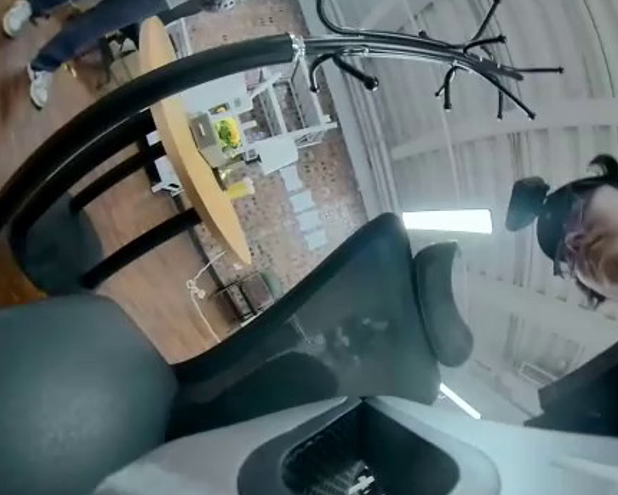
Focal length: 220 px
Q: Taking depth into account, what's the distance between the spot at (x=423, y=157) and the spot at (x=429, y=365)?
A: 237 cm
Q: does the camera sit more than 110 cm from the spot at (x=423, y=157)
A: Yes
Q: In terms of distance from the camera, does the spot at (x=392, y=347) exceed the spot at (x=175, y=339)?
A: No
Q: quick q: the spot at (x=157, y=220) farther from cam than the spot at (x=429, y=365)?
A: Yes
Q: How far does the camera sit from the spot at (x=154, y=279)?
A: 129 cm
